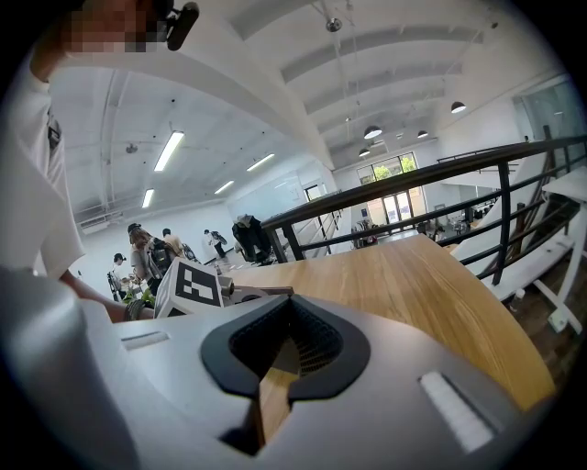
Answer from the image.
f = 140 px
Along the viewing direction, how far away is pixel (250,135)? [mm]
3787mm.
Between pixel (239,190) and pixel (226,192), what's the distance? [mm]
772mm.
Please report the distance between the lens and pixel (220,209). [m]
6.266m.
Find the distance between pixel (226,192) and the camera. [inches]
237.4in.
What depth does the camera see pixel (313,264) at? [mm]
631mm.
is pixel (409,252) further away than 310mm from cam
Yes.
